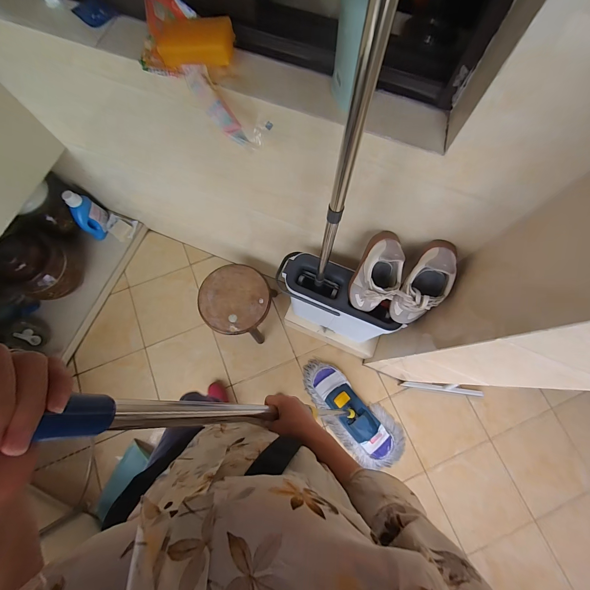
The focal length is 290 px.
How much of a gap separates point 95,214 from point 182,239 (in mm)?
396

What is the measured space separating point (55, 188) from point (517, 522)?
2.33 metres

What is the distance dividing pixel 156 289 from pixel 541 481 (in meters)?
1.87

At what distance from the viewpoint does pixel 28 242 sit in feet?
3.49

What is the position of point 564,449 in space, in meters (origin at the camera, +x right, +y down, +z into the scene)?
(1.138, 0.650, 1.210)

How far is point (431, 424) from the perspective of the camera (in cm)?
122.2

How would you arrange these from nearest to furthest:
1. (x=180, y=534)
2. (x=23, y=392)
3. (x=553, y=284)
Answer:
(x=23, y=392) < (x=180, y=534) < (x=553, y=284)

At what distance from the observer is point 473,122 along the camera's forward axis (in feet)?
1.18

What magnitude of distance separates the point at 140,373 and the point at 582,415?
1907mm

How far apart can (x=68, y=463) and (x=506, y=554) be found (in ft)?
5.76

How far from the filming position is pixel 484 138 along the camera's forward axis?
0.38 metres

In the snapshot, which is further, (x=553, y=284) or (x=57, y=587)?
(x=553, y=284)

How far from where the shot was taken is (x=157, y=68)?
1.523 feet

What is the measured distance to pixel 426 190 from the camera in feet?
1.68

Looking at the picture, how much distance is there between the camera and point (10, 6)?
22.70 inches

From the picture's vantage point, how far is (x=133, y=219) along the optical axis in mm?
1418

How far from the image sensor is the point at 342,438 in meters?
1.20

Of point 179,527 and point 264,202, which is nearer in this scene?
point 179,527

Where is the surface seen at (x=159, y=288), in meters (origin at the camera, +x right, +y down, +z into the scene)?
(-0.652, -0.032, 1.380)

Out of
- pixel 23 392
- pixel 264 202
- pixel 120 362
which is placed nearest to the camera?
pixel 23 392

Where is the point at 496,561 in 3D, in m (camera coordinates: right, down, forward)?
(0.766, 1.012, 1.090)

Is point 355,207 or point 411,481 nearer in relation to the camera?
point 355,207

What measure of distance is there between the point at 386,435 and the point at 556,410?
0.76m
